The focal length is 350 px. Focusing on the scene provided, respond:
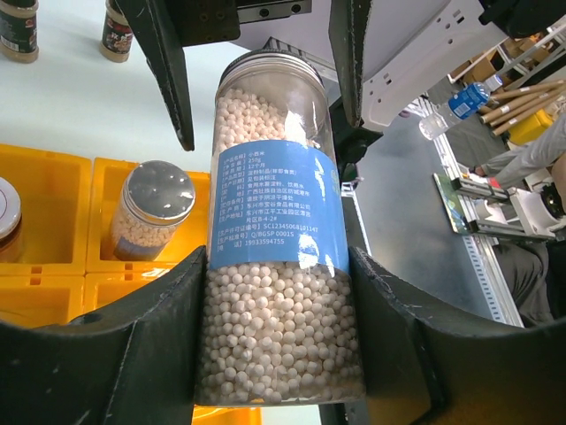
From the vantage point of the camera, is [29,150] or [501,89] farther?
[501,89]

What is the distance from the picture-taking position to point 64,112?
42.7cm

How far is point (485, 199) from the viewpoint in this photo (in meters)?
0.965

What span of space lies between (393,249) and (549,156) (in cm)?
239.5

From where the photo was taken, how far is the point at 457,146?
303.1 cm

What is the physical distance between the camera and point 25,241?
1.133 feet

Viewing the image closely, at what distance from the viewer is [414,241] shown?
717 mm

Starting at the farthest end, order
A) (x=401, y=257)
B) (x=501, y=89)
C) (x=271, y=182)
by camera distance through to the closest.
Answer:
(x=501, y=89) → (x=401, y=257) → (x=271, y=182)

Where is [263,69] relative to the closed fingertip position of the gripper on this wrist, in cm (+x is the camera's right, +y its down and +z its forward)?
(-0.8, -8.3, 0.4)

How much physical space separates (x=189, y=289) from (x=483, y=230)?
0.920 metres

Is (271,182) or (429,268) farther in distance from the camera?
(429,268)

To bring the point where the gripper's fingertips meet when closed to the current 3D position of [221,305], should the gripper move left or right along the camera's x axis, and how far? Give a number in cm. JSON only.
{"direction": "left", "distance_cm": 1.8}

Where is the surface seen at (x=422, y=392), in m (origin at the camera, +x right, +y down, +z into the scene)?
(0.026, 0.034, 0.066)

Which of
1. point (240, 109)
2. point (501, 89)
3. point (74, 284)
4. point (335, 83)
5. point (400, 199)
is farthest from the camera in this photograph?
point (501, 89)

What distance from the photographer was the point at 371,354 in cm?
10.3

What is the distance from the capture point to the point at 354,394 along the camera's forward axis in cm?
10.4

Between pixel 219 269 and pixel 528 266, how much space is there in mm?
1130

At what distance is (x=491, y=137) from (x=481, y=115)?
0.329 metres

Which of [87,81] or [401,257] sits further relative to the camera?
[401,257]

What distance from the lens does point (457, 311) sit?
0.267 feet

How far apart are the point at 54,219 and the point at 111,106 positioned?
0.594 ft

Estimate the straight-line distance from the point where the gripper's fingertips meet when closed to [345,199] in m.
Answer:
0.504

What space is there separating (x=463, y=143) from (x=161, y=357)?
11.631ft

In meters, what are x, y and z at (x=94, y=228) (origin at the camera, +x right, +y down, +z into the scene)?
(-0.177, 0.013, 0.316)

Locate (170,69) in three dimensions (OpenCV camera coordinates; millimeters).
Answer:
(-57, -72, 170)

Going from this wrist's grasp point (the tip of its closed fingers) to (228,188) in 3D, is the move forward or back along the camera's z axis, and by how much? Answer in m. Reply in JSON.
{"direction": "back", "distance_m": 0.021}

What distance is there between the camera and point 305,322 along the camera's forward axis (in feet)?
0.343
